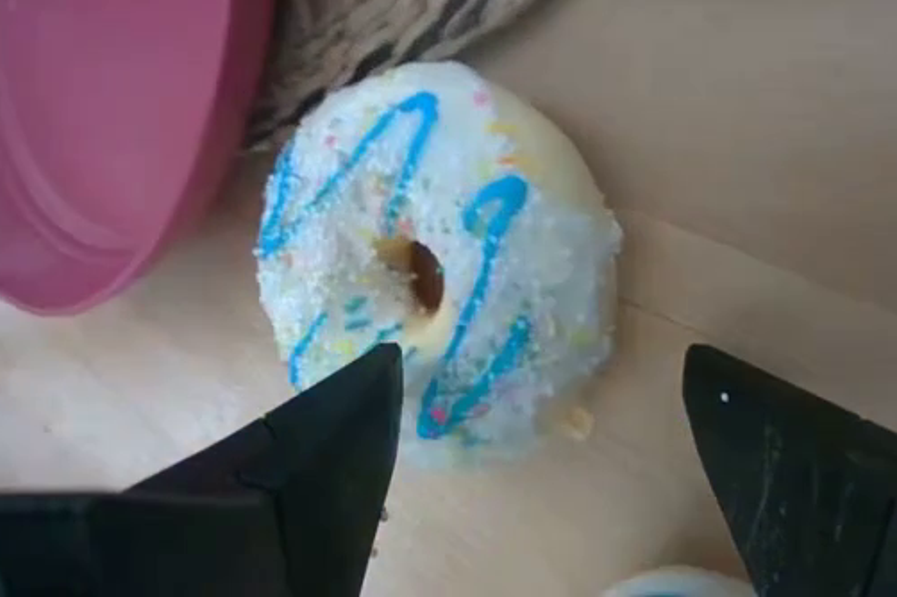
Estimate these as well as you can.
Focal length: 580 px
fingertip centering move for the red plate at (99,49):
14.4 cm to the left, 5.9 cm up
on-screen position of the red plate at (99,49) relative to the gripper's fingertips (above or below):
above
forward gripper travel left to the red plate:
10.9 cm
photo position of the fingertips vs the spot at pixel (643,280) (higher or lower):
lower
